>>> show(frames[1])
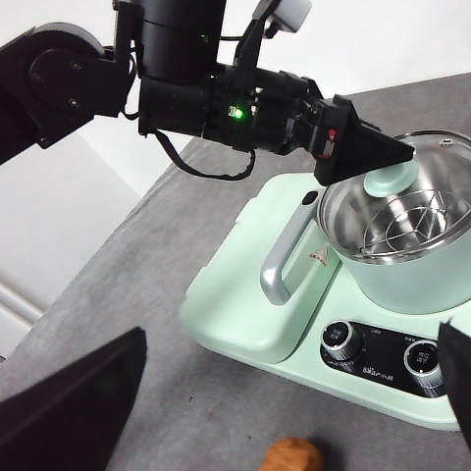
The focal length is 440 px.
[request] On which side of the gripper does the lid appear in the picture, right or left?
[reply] Right
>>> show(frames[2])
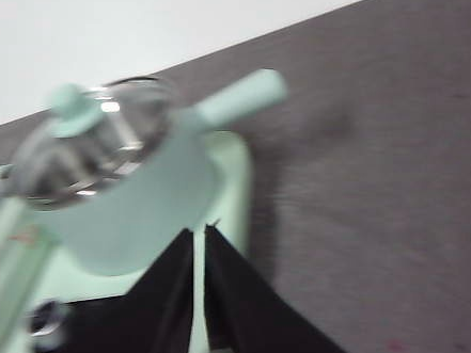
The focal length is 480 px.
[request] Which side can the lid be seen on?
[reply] Left
